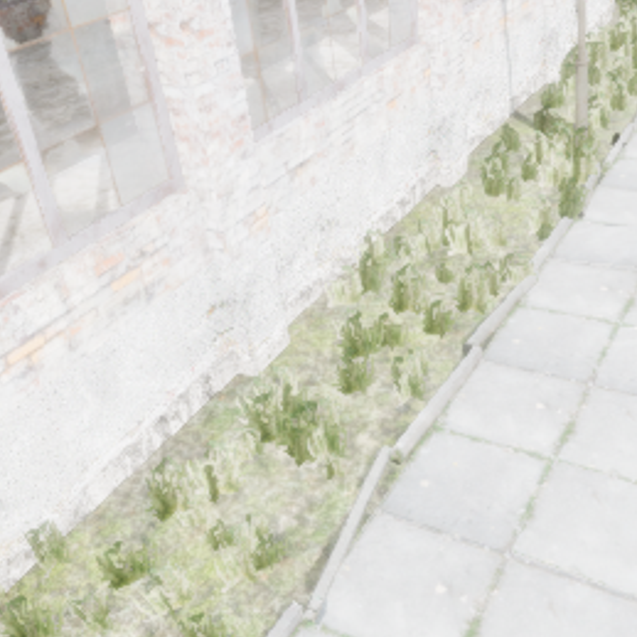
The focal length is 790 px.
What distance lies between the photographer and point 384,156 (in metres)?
9.13

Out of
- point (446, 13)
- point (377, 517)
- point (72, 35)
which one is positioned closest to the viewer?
point (377, 517)

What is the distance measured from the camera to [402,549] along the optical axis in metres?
5.45

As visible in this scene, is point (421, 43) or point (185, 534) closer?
point (185, 534)

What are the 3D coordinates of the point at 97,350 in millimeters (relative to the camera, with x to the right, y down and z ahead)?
(-1631, 225, 5900)

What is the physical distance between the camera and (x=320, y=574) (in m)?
5.23

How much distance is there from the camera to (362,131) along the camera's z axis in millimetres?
8591

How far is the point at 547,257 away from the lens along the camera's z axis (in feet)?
28.0

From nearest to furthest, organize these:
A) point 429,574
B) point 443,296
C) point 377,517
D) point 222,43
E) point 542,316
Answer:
point 429,574, point 377,517, point 222,43, point 542,316, point 443,296

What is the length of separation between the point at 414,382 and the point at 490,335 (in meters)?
1.10

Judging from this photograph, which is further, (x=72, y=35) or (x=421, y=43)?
(x=72, y=35)

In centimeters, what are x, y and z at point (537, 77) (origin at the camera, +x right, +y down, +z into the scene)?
(377, -415, 1326)

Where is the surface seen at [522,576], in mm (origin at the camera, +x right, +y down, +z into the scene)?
(1334, 1666, 5125)

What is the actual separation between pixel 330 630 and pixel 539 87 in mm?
11049

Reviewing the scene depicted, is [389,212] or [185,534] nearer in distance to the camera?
[185,534]

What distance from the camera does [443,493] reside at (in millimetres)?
5833

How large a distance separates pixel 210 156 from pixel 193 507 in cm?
271

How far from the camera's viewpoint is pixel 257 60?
41.6 feet

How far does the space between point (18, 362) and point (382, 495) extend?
2.74m

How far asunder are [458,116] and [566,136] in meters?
1.50

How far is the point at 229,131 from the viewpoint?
6382 mm

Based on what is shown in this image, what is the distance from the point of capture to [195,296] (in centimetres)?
673

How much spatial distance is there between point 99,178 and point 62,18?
10115mm
